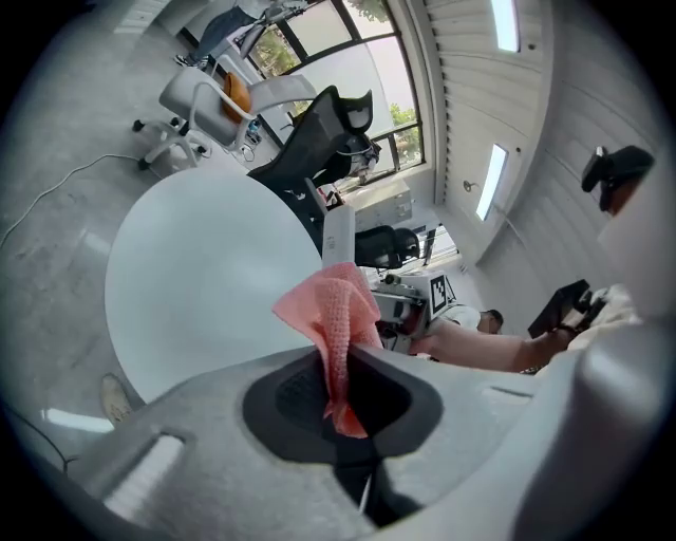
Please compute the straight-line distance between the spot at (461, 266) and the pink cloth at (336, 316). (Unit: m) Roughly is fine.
5.01 m

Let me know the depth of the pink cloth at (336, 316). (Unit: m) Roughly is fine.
0.09 m

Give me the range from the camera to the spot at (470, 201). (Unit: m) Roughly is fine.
2.40 m

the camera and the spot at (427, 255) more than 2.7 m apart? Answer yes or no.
yes

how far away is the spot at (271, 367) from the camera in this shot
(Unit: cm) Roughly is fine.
7 cm

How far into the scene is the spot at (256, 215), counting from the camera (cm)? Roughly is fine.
28 cm

